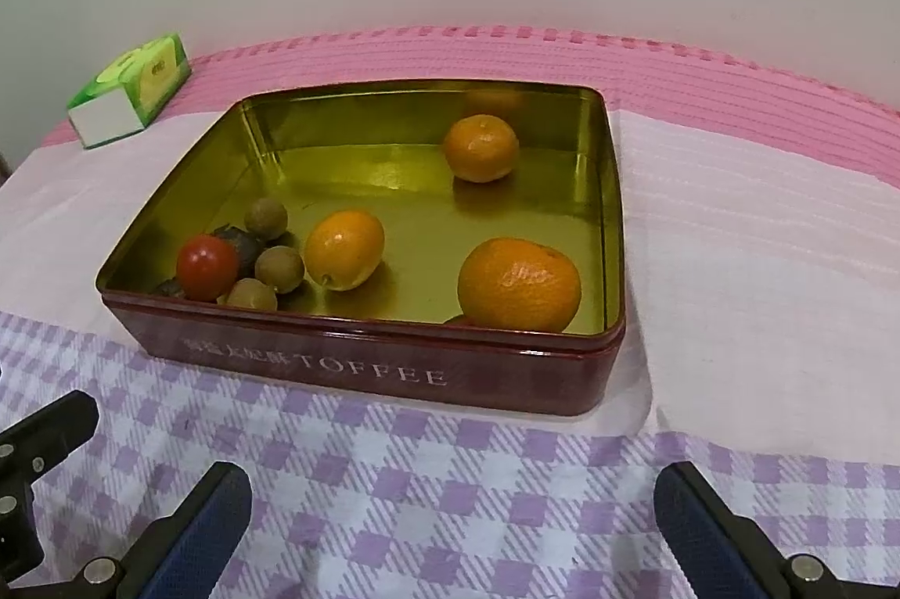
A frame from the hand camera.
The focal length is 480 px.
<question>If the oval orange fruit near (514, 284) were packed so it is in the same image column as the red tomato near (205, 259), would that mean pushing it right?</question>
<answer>no</answer>
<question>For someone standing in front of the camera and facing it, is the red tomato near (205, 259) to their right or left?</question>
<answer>right</answer>
